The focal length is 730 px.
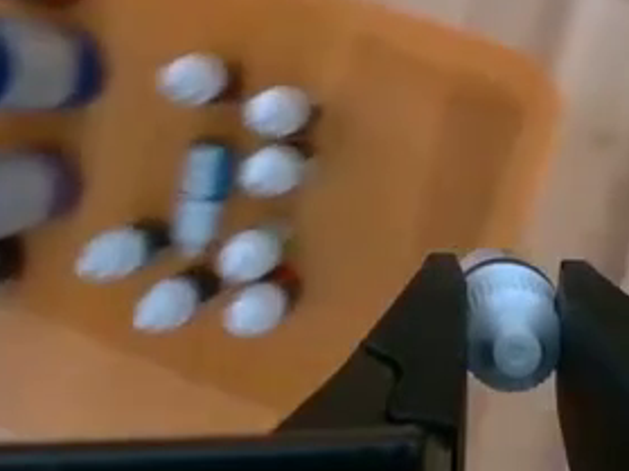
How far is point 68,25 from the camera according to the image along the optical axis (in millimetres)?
323

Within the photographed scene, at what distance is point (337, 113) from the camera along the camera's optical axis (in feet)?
0.99

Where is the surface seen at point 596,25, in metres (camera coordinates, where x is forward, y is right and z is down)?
(0.269, 0.111, -0.083)

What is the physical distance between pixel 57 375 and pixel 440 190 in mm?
188

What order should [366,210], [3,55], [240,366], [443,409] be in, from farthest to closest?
[240,366] > [366,210] > [3,55] > [443,409]

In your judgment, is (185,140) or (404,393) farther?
(185,140)

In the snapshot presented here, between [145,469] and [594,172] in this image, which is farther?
[594,172]

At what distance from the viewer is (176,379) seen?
13.33 inches

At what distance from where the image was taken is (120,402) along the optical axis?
0.35 meters

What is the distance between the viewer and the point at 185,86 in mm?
270

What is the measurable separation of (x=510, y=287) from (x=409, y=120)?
204 mm

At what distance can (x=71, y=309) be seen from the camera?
0.35 metres

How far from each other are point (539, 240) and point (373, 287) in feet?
0.24

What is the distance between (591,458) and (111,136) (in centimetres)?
28.0

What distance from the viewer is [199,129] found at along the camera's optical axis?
1.040 ft

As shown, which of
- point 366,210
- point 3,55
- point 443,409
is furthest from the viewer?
point 366,210

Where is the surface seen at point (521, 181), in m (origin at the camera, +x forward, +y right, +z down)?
(0.287, 0.084, -0.022)

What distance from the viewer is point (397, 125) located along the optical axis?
0.967 ft

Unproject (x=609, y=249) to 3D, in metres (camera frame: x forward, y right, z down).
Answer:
(0.282, 0.120, 0.006)

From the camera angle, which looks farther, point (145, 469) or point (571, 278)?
point (571, 278)

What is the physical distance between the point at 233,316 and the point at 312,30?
117 millimetres

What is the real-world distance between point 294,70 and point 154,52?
2.35 inches

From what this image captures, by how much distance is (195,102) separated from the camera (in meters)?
0.28
